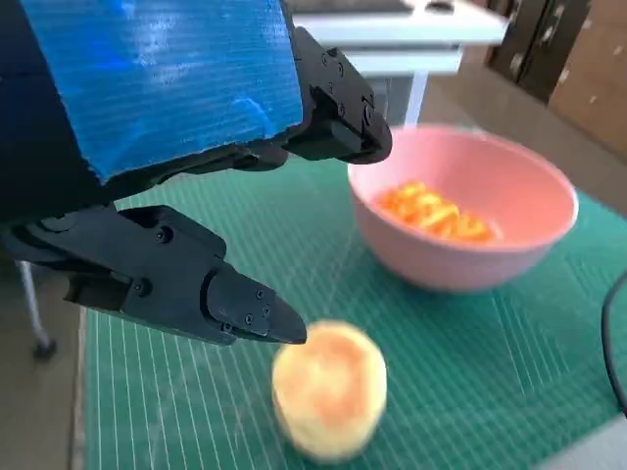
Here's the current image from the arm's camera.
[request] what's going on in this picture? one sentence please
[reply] a black robot gripper with a blue patch on it hovers over a green lined surface, near a round bread-like item and a pink bowl with something orange inside.
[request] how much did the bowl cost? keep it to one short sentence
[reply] i can't tell its price from a photo.
[request] Give me the depth of the surface at (x=488, y=440). Answer in mm.
[reply] around 258 mm
[request] How far away from the viewer does the surface at (x=561, y=321) sit in mm?
[reply] around 339 mm
[request] Identify whichever of the bowl @ (x=470, y=220) and the bun @ (x=328, y=390) lies farther from the camera.
[reply] the bowl
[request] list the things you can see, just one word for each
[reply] gripper, tape, bowl, bun, mat, table, cable
